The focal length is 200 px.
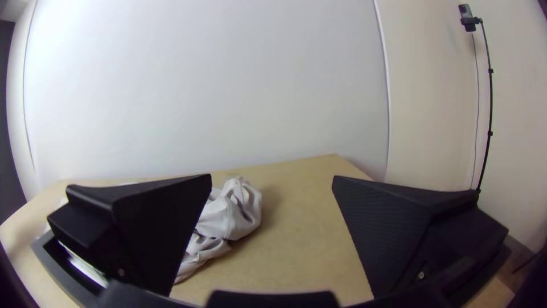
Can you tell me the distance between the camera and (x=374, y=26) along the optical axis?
58.9 centimetres

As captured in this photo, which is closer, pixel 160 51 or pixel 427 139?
pixel 160 51

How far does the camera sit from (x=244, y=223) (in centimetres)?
26.0

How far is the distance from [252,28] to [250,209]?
1.627 feet

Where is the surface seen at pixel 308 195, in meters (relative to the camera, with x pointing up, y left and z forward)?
(-0.130, -0.071, 0.370)

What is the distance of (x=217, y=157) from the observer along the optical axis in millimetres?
582

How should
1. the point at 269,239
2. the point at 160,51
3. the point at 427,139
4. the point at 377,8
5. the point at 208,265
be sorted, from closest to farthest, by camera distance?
the point at 208,265 < the point at 269,239 < the point at 160,51 < the point at 377,8 < the point at 427,139

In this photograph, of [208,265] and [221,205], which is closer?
[208,265]

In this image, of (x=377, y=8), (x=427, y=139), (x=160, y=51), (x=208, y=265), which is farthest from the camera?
(x=427, y=139)

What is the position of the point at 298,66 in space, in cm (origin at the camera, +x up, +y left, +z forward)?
(19.5, -7.9, 57.6)

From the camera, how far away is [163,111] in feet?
1.754

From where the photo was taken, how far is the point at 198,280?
179 millimetres

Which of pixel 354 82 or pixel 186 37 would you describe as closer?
pixel 186 37

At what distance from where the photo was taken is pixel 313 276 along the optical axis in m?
0.178

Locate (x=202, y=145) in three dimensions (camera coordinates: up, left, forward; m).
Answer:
(-0.047, 0.213, 0.570)

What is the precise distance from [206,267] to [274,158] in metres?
0.429

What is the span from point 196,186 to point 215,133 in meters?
0.503

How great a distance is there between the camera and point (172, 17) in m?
0.486

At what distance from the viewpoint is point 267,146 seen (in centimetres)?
60.1

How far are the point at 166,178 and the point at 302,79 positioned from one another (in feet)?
1.718

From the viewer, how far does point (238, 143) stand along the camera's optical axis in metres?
0.586

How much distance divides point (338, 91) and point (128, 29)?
0.749 meters

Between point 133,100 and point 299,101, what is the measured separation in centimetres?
54.0
